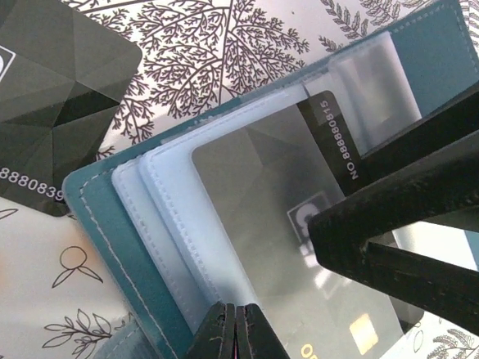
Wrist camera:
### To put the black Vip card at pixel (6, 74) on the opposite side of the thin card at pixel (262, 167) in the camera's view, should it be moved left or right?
Right

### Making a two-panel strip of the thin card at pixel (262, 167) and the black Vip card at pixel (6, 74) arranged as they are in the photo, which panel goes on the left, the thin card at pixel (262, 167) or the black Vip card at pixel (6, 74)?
The black Vip card

